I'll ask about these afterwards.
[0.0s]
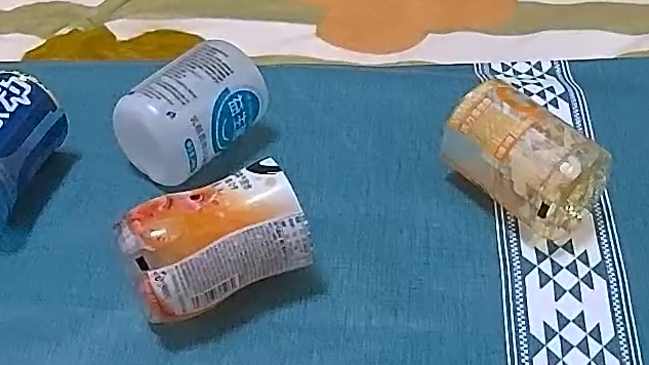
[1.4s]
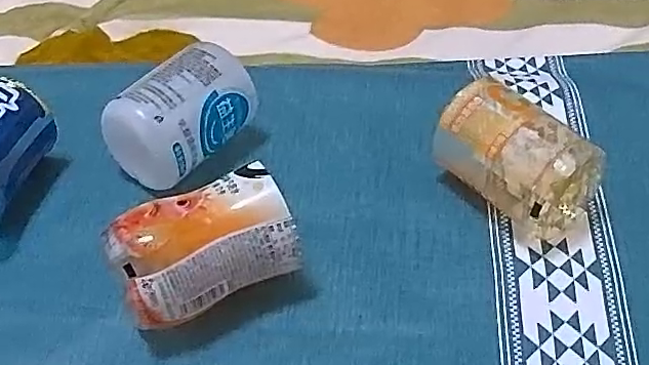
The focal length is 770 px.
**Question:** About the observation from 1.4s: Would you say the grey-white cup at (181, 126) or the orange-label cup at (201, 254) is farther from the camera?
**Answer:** The grey-white cup

